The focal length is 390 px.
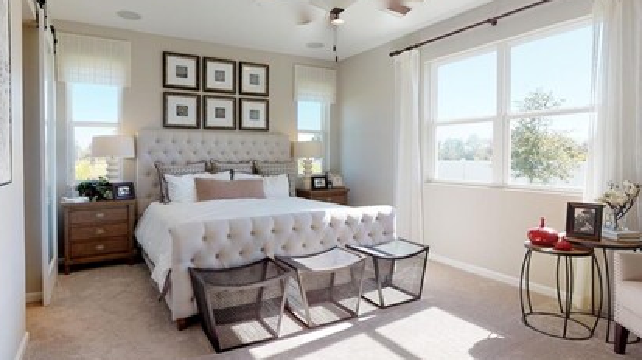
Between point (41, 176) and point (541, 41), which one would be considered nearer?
point (41, 176)

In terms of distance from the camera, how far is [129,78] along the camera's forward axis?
4.44 metres

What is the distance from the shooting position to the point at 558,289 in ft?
10.5

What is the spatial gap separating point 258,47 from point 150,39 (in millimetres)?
1386

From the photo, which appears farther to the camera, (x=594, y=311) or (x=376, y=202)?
(x=376, y=202)

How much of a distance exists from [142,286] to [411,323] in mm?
2373

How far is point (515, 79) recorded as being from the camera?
3.76 m

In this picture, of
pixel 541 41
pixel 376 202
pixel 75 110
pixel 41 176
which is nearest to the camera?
pixel 41 176

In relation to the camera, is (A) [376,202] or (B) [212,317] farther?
(A) [376,202]

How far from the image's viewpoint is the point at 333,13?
9.63ft

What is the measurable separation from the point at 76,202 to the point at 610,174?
4.74 metres

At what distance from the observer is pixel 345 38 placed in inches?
193

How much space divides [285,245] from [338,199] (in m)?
2.64

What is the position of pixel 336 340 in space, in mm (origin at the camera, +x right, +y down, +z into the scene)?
(88, 1025, 2571)

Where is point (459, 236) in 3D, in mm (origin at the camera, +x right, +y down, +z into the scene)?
(1443, 588, 4257)

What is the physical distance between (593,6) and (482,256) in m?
2.36

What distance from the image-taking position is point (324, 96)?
19.1ft

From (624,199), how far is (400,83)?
8.59 ft

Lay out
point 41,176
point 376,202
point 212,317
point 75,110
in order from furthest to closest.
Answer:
1. point 376,202
2. point 75,110
3. point 41,176
4. point 212,317

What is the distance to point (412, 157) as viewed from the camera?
15.0 ft

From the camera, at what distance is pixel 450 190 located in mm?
4343

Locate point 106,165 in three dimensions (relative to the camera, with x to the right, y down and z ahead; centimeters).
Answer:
(-253, -18, 445)

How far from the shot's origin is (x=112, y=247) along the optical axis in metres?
4.11
